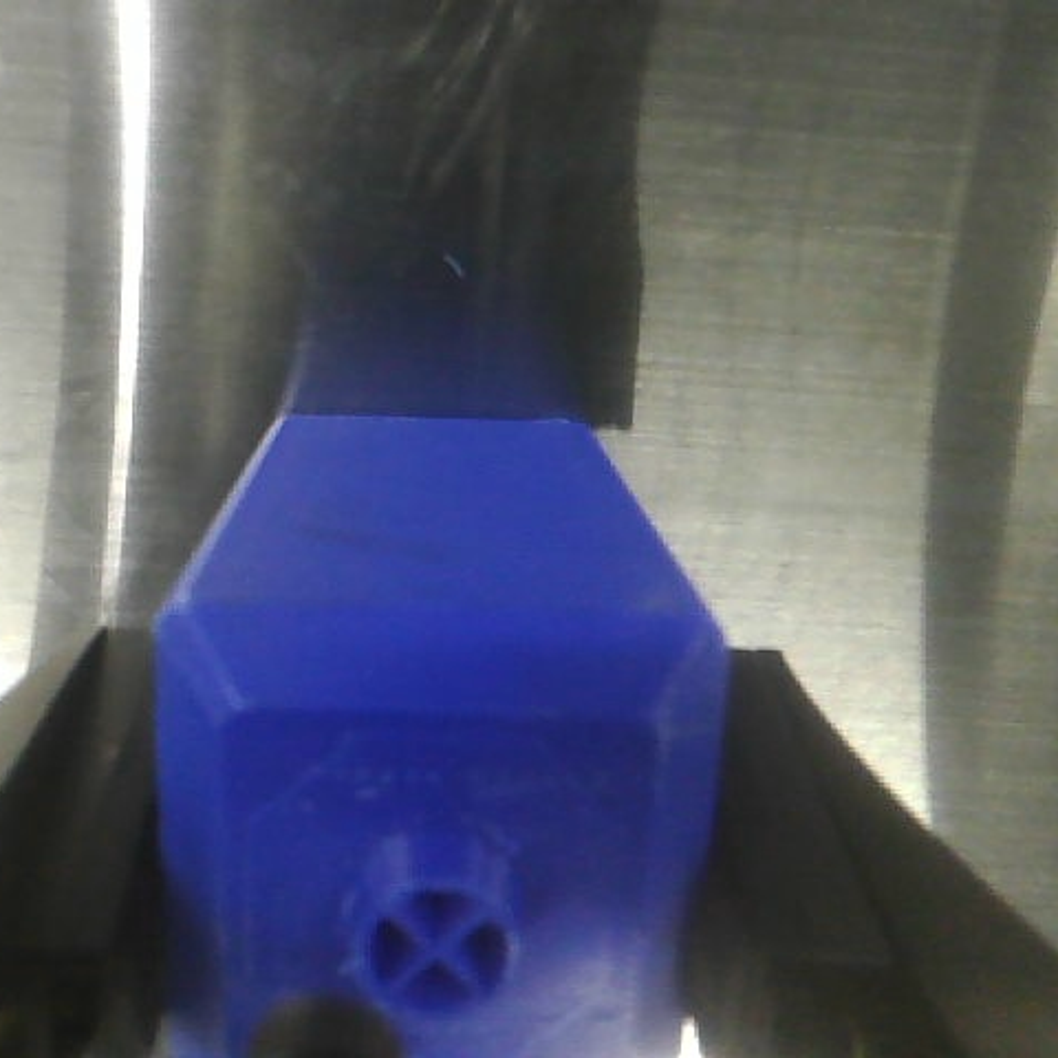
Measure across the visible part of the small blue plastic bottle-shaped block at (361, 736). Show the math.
Physical size ≈ 4.4 cm
Opposite edges: (159, 736), (719, 736)
Apparent size = 719 − 159 = 560 px
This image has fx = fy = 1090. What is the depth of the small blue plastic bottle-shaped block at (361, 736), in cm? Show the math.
Depth = focal length × physical size / apparent size = 1090 × 4.4 / 560 = 8.6 cm
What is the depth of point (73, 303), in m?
0.136
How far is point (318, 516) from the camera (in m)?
0.105
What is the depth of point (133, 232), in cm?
13.4
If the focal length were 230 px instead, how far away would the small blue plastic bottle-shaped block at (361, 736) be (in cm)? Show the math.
Depth = focal length × physical size / apparent size = 230 × 4.4 / 560 = 1.8 cm
